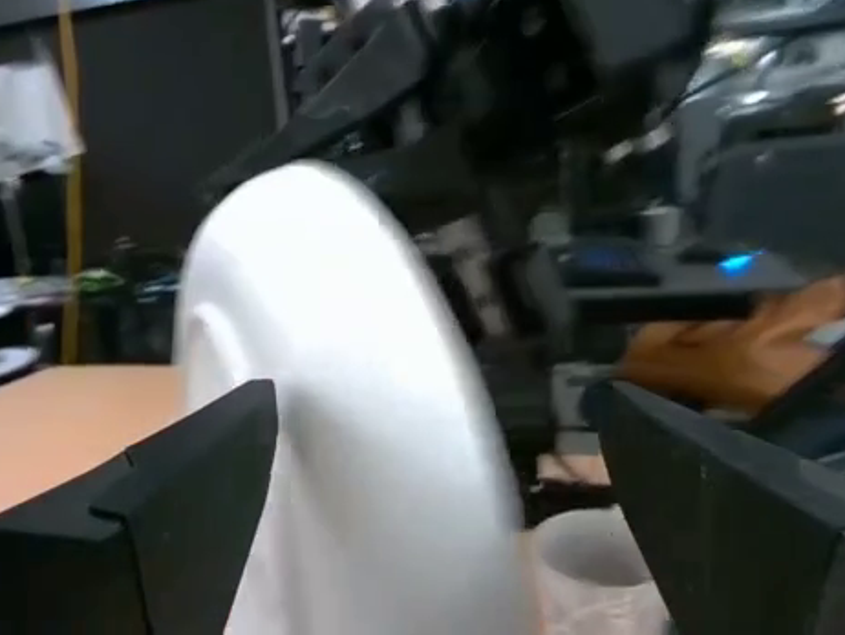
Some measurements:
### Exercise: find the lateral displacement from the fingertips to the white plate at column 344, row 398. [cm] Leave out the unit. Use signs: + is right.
-1.8

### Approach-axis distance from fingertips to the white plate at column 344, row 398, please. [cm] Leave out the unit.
0.6

